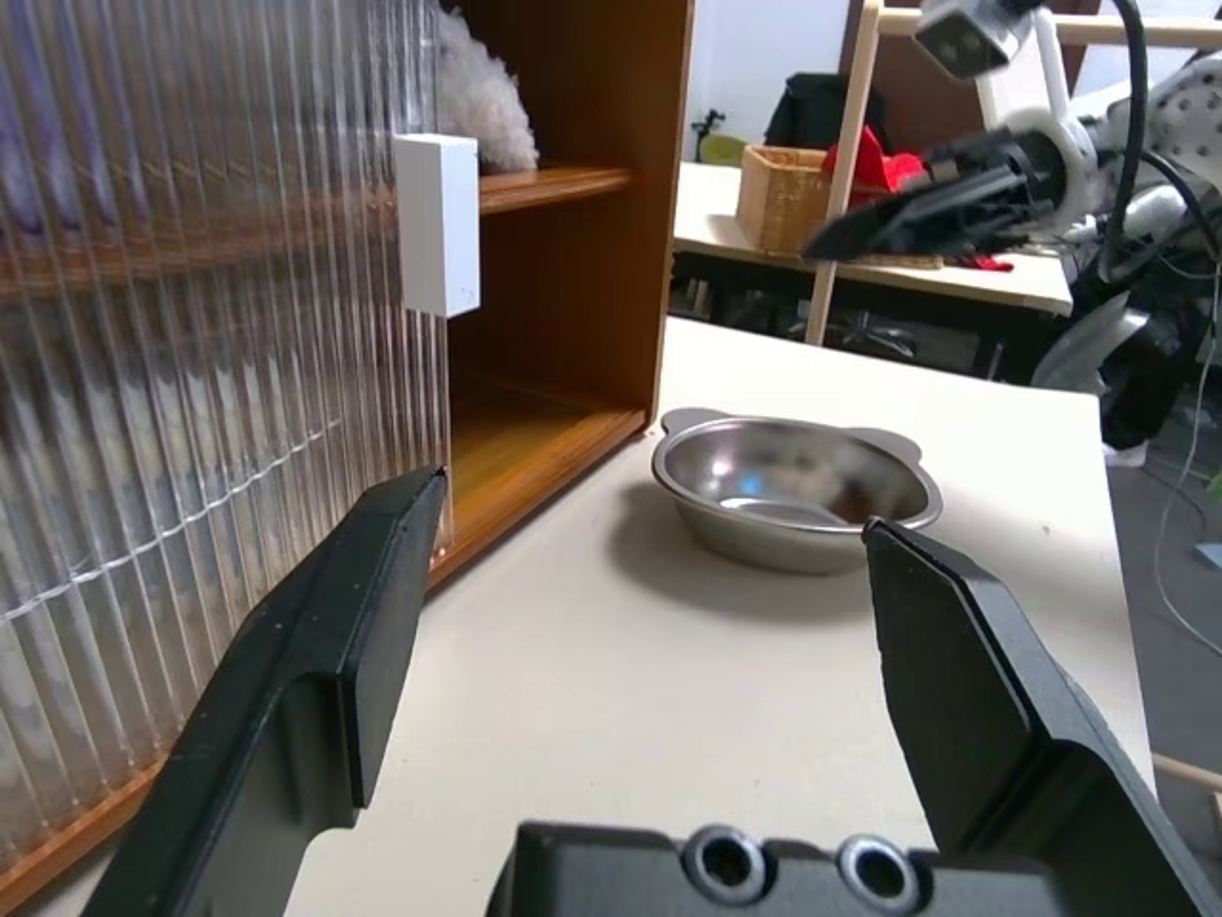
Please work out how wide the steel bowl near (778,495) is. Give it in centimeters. 13.2 centimeters.
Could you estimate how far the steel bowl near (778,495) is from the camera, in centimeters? 42.7 centimeters.
